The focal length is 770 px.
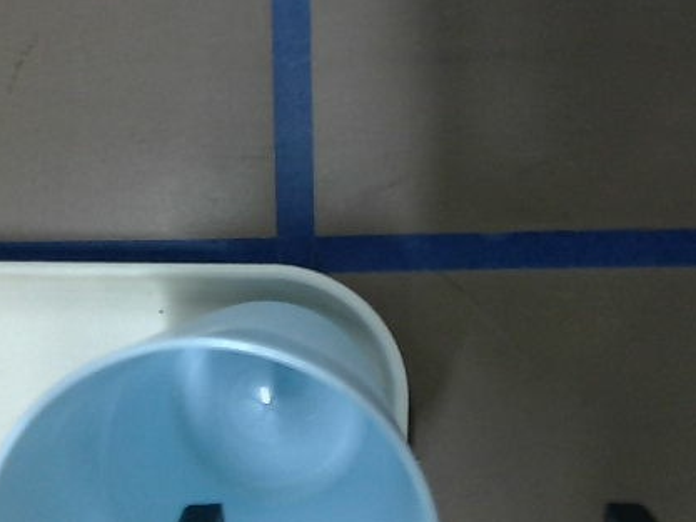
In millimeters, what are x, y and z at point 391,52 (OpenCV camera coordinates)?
(11, -53, 195)

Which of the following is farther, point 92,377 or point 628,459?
point 628,459

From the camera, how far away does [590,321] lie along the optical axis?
20.5 cm

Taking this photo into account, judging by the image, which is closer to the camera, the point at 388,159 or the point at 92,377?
the point at 92,377

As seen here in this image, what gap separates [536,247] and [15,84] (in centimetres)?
14.0

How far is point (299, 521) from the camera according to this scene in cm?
19.5

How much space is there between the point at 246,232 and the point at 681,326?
0.118 metres

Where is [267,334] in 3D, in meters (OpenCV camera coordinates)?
(-0.015, 0.014, 0.145)

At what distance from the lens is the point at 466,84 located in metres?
0.196

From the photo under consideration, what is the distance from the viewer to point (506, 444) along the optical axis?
21.0 centimetres

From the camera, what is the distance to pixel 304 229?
0.665 feet

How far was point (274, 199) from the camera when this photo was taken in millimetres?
201

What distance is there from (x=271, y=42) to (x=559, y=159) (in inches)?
3.13

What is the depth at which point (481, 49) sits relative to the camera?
194 mm

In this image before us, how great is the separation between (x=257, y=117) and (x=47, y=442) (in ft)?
0.309

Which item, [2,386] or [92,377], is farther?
[2,386]

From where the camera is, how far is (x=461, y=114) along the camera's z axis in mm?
197

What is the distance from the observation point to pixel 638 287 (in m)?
0.203

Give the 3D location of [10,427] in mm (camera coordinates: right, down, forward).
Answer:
(-91, 45, 212)

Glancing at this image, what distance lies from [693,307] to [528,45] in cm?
8.2

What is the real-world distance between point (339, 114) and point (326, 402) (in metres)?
0.076
